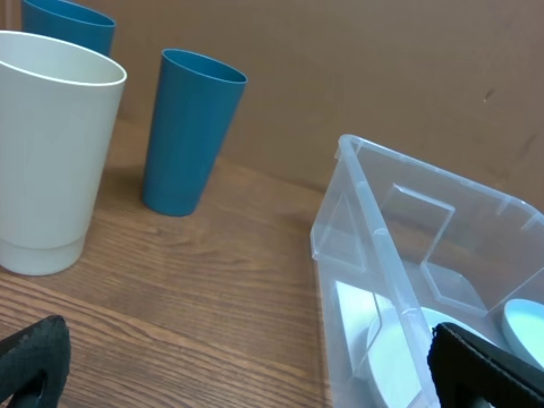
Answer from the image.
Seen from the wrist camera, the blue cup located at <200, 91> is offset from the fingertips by 2in to the left.
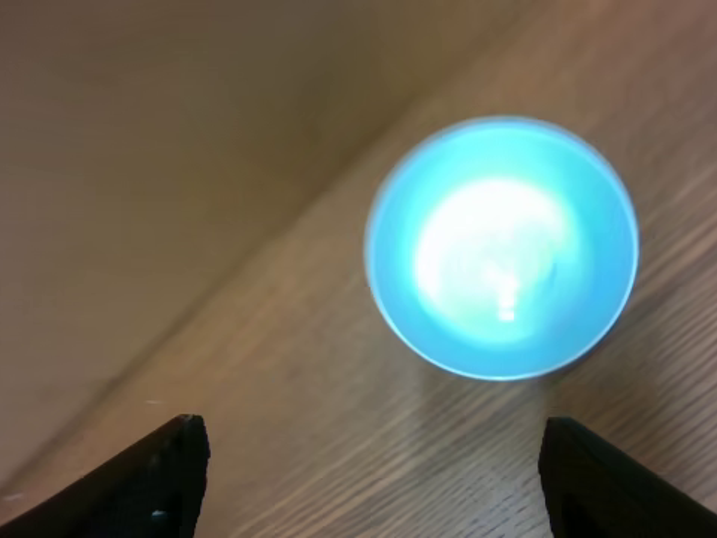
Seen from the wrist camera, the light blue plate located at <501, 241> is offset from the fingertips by 3in to the right.
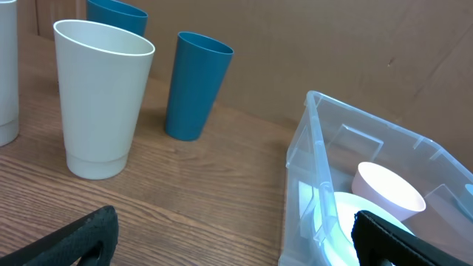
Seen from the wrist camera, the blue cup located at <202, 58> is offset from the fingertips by 2in to the left.
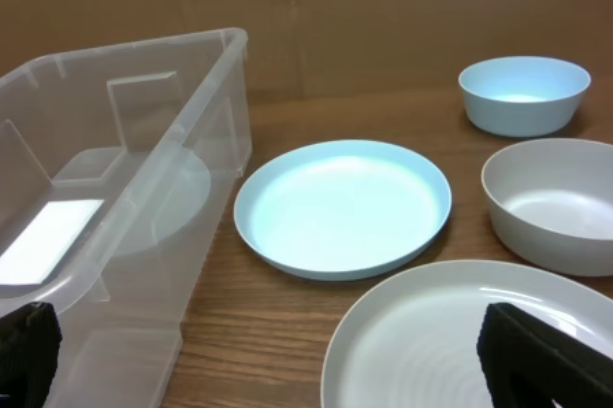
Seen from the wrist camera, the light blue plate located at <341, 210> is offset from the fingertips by 3in to the right.
